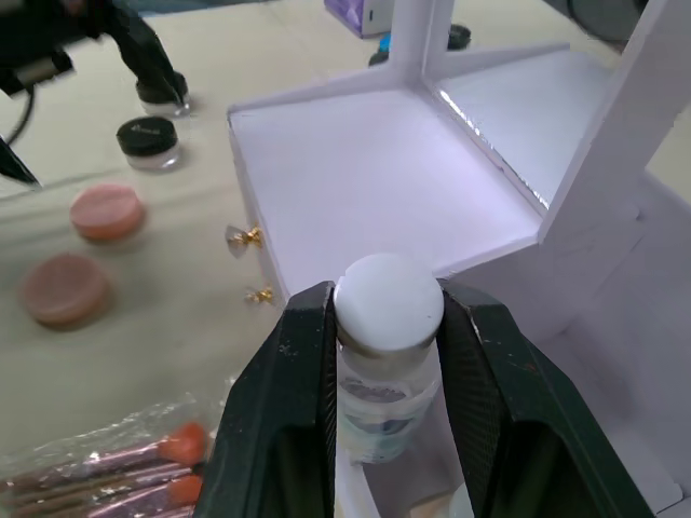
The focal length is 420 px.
<question>is the sponges at x=69, y=288 closer than 70 cm to the camera</question>
<answer>yes</answer>
<question>Is pixel x=369, y=393 further back in the scene than pixel x=431, y=239?</question>
<answer>no</answer>
<question>What's the distance from my viewpoint to pixel x=105, y=274? (Unit: centimetres) Tell me briefly.</question>
<answer>Maybe 33.0 cm.</answer>
<question>If you stretched a string from the sponges at x=69, y=288 straight to pixel x=195, y=450, how long would it be? (Unit: centimetres) Tell me briefly.</question>
<answer>I get 15.7 cm.</answer>
<question>Which of pixel x=63, y=336 and pixel x=195, y=450 is at the greater distance from the camera? Tell me briefly.</question>
<answer>Probably pixel x=63, y=336.</answer>
<question>Which sits closer to the camera, pixel x=416, y=372 or pixel x=665, y=260, in this frame? Tell me briefly.</question>
<answer>That's pixel x=416, y=372.</answer>
